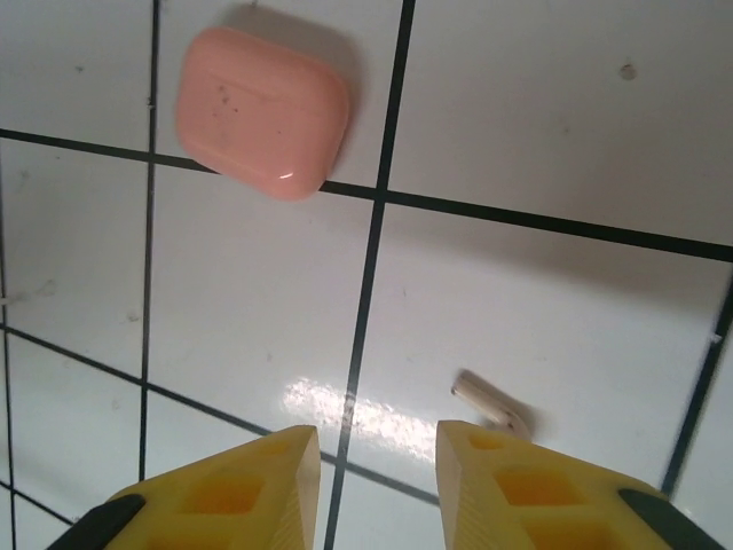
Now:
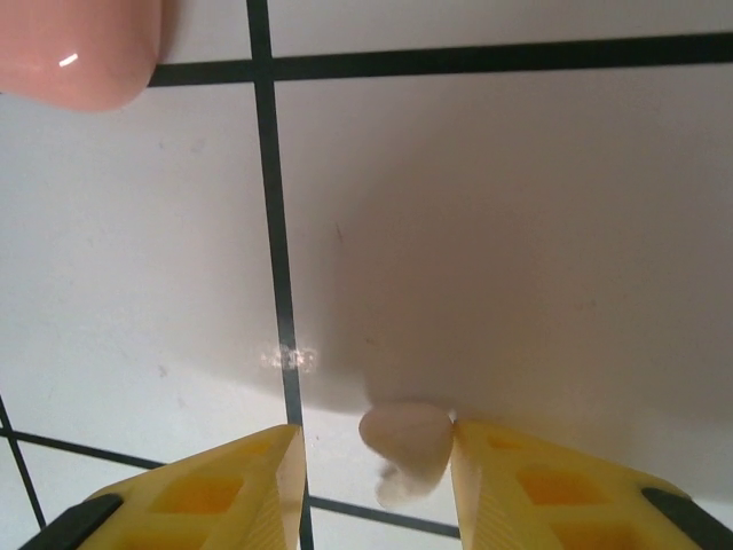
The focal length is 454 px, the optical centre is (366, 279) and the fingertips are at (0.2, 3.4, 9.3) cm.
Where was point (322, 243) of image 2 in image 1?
[393, 296]
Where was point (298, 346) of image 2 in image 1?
[363, 355]
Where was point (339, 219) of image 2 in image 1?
[406, 285]
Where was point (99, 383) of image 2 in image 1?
[222, 358]
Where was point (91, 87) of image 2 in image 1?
[288, 188]
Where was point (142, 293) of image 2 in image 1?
[272, 304]
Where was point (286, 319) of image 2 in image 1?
[360, 336]
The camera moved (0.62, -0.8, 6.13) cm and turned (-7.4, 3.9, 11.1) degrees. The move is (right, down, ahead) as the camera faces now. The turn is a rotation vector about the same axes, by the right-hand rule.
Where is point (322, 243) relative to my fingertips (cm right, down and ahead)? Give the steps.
Same point in image 1: (393, 296)
Lens distortion: small
With the camera's turn undone = (393, 296) rotated by (7.4, -3.9, -11.1) degrees = (359, 235)
Shift in x = 359 - 322 = 37 px
Pixels from centre = 359 - 366 = -7 px
Depth = (focal length * move right - pixels from centre * move ahead) / shift = (454 * 0.62 - (-7) * 6.13) / 37 = (281.48 - (-42.91)) / 37 = 324.39 / 37 = 8.8 cm
Right of the camera = (x - centre x) * depth / focal length = (322 - 366) * 8.8 / 454 = -0.9 cm
Down from the camera = (y - centre y) * depth / focal length = (243 - 279) * 8.8 / 454 = -0.7 cm
From the fingertips = (right, down, depth) - fingertips = (-0.9, -0.7, 8.8) - (0.2, 3.4, 9.3) = (-1.1, -4.1, -0.5) cm
If I closed now, would that point be between the fingertips? no
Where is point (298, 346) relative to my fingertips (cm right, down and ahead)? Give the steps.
Same point in image 1: (363, 355)
Lens distortion: small
With the camera's turn undone = (363, 355) rotated by (7.4, -3.9, -11.1) degrees = (341, 298)
Shift in y = 298 - 346 = -48 px
Pixels from centre = 298 - 279 = 19 px
Depth = (focal length * move down - pixels from centre * move ahead) / shift = (454 * (-0.8) - 19 * 6.13) / (-48) = (-363.2 - 116.47) / (-48) = -479.67 / (-48) = 10.0 cm
Right of the camera = (x - centre x) * depth / focal length = (298 - 366) * 10.0 / 454 = -1.5 cm
Down from the camera = (y - centre y) * depth / focal length = (346 - 279) * 10.0 / 454 = 1.5 cm
From the fingertips = (right, down, depth) - fingertips = (-1.5, 1.5, 10.0) - (0.2, 3.4, 9.3) = (-1.7, -1.9, 0.7) cm
If I closed now, would that point be between the fingertips? maybe
